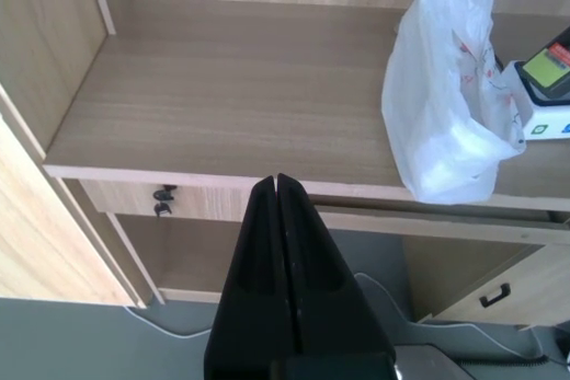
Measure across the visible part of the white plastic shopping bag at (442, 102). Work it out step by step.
Real span: about 19.1 cm
Edge pixels: (382, 102), (515, 102)
Apparent span = 515 - 382 = 133 px
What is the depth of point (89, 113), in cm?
56.9
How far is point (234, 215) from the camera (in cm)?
61.7
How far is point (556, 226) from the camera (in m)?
0.59
